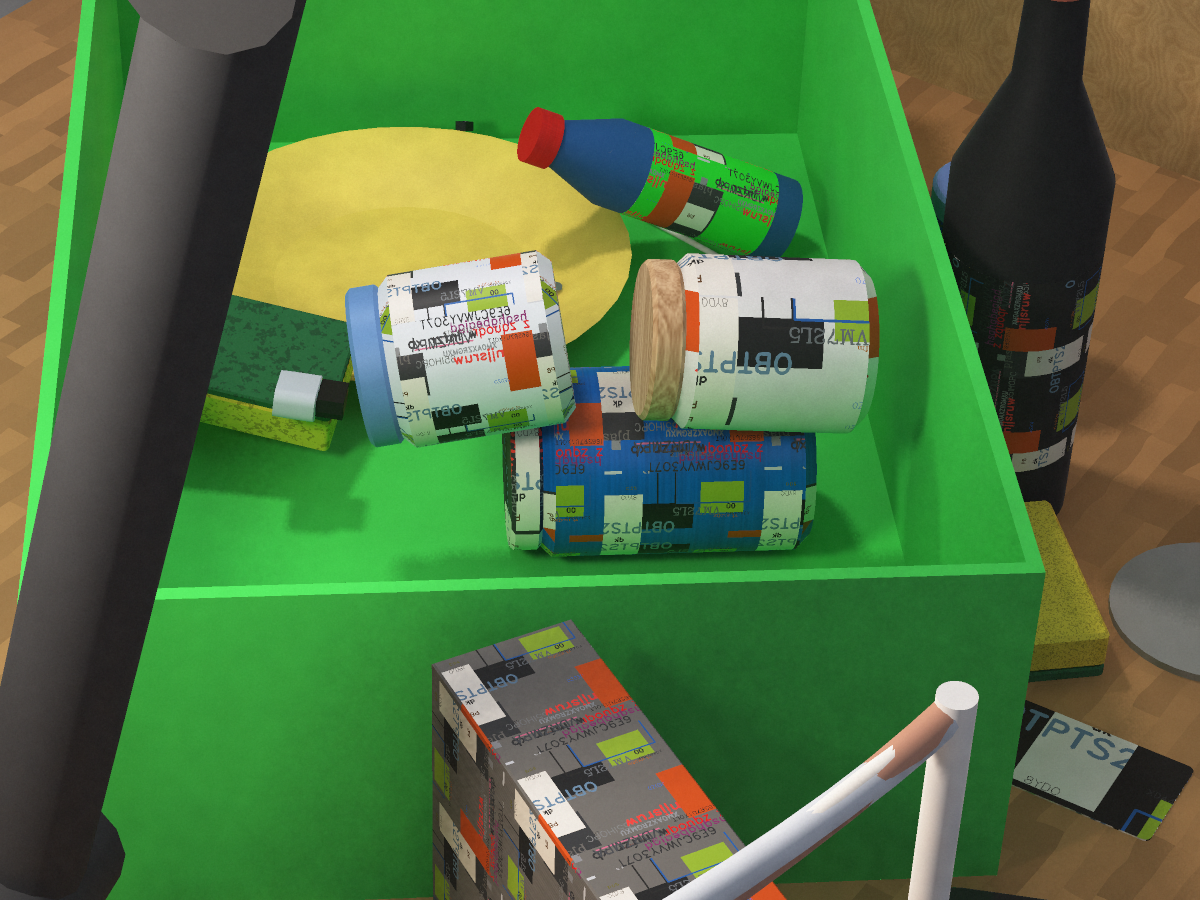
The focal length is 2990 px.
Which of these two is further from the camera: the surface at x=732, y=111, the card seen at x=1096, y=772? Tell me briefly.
That would be the surface at x=732, y=111.
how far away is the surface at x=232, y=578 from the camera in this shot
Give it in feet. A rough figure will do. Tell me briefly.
It's roughly 5 feet from the lens.
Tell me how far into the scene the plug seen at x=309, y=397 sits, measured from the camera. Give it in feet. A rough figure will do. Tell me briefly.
It's 5 feet away.
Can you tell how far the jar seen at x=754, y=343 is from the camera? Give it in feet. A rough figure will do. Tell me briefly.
Its depth is about 4 feet.
